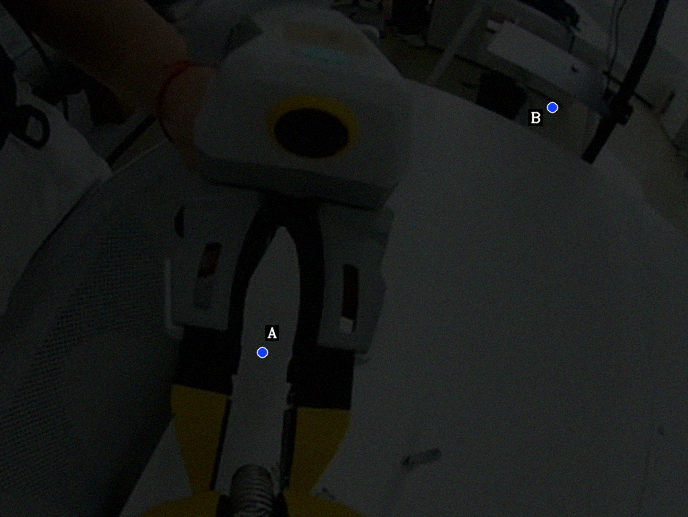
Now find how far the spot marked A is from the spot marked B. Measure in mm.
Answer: Around 3046 mm.
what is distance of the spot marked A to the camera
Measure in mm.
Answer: Around 354 mm.
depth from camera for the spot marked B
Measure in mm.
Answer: Around 2516 mm.
